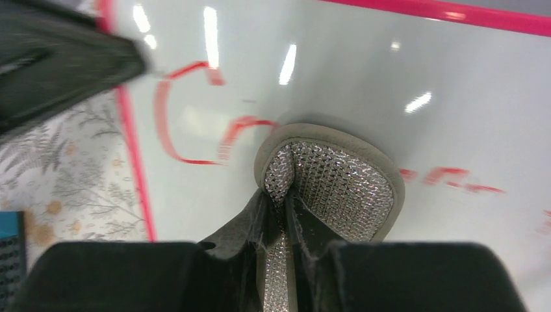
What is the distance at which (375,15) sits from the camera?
10.9cm

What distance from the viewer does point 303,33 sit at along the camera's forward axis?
11.7 centimetres

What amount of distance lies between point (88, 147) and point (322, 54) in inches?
15.29

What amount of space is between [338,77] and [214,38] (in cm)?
5.8

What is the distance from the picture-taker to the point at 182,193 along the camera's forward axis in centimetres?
17.7

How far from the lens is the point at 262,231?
0.322ft

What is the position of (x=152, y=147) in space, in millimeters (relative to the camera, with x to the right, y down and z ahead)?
(-74, -7, 164)

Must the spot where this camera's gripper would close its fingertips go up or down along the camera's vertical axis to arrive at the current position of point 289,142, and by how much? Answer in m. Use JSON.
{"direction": "up", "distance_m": 0.026}

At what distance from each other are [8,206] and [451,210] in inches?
20.99

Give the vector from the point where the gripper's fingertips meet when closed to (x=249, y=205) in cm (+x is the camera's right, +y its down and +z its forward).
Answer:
(-1.1, 0.1, -3.4)

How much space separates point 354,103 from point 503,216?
0.306ft

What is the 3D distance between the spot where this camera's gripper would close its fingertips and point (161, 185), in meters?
0.08

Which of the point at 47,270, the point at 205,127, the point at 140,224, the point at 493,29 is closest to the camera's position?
the point at 47,270

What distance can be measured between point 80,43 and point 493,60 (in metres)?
0.17

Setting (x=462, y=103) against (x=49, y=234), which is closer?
(x=462, y=103)

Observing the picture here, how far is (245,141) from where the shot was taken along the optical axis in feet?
0.48

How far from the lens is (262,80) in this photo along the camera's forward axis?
0.425ft

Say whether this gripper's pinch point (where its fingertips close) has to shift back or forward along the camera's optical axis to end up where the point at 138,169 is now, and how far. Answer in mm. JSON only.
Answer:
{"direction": "forward", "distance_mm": 25}

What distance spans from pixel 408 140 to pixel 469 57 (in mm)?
39

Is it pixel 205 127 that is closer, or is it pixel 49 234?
pixel 205 127

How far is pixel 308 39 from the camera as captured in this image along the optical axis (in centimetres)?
11.8

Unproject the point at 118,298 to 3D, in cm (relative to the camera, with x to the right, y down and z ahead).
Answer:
(-1.7, 1.5, 3.0)

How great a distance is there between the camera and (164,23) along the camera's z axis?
0.13 metres

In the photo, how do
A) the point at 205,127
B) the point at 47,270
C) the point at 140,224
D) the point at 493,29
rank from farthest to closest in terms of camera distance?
the point at 140,224
the point at 205,127
the point at 493,29
the point at 47,270

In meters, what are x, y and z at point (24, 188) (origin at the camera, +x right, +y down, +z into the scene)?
(-0.359, 0.042, 0.393)

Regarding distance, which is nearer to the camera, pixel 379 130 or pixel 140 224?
pixel 379 130

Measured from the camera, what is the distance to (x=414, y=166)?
0.437 ft
